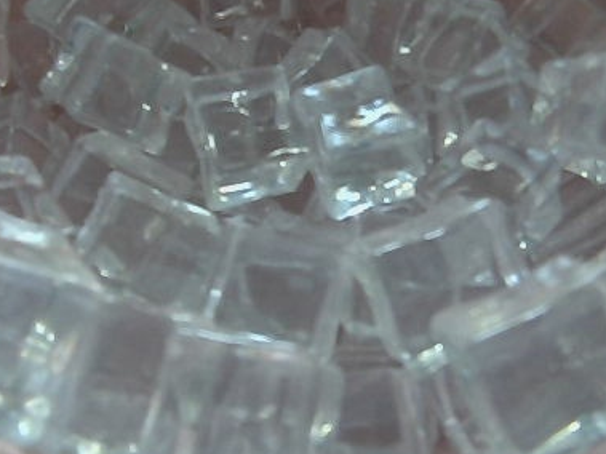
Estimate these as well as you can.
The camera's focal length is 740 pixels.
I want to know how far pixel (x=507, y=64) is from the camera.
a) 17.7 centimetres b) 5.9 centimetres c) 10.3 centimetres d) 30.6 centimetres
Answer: a
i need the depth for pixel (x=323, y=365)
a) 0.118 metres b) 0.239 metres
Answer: a
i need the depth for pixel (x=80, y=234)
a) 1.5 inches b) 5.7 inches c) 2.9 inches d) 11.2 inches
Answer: b
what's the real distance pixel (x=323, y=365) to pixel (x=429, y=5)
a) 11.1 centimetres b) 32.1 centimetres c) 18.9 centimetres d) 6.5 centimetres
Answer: a
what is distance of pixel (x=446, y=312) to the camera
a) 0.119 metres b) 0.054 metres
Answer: a
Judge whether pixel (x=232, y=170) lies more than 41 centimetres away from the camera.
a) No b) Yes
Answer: a
